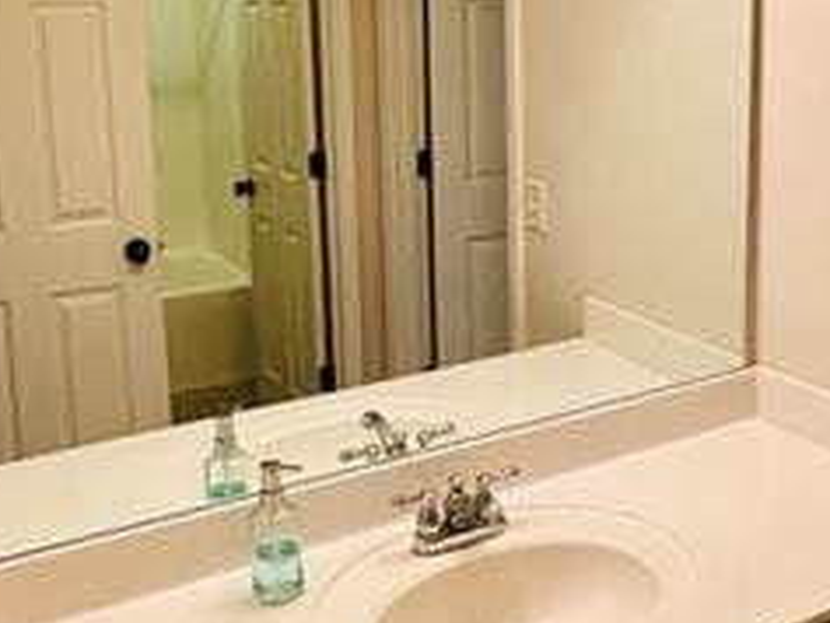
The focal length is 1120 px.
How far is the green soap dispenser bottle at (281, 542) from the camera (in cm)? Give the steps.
Edges: (278, 460), (277, 607)
Real size: about 19.8 cm
Apparent size = sqrt((278 - 277)^2 + (607 - 460)^2) = 147 px
Depth = focal length * real size / apparent size = 1120 * 19.8 / 147 = 150.9 cm
